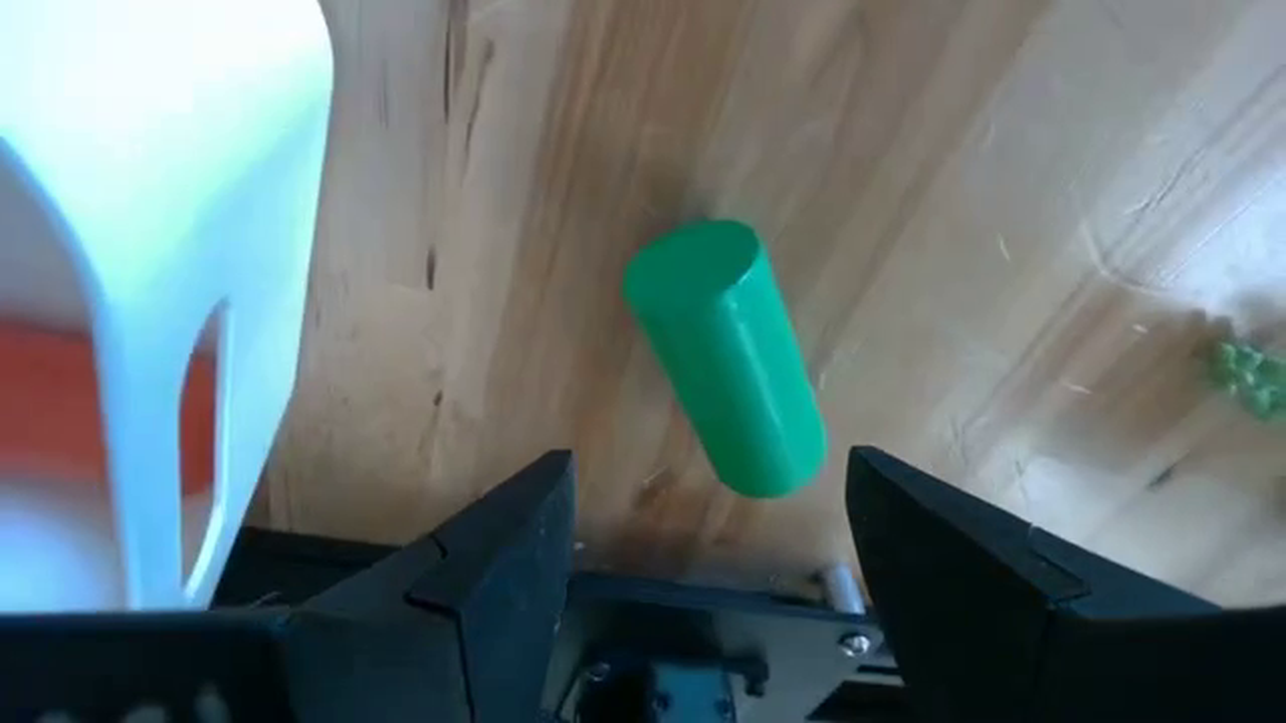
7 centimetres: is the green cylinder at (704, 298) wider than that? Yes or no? no
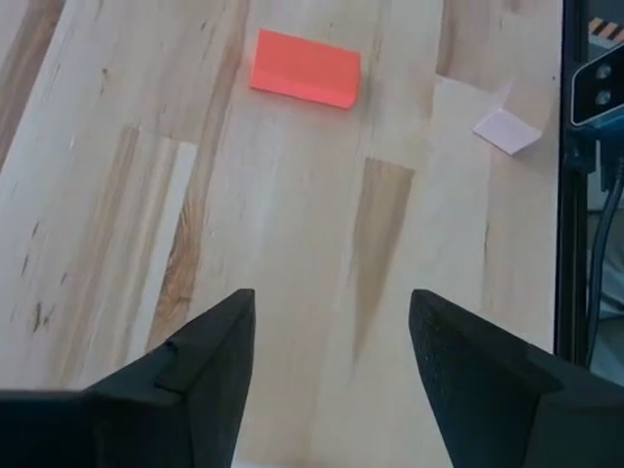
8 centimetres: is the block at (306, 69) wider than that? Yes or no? no
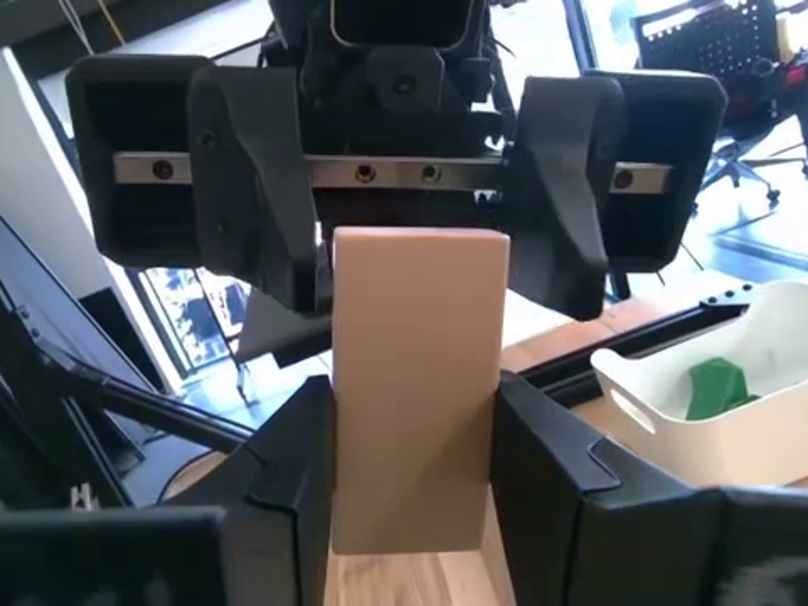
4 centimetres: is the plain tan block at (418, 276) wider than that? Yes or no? no
